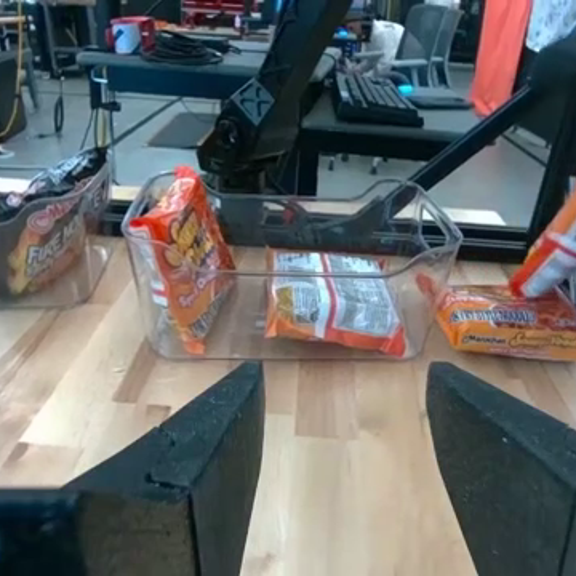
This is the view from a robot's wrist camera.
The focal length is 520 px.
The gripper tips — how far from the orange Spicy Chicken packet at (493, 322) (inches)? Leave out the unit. 13.4
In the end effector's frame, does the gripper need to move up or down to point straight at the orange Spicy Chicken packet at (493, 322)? down
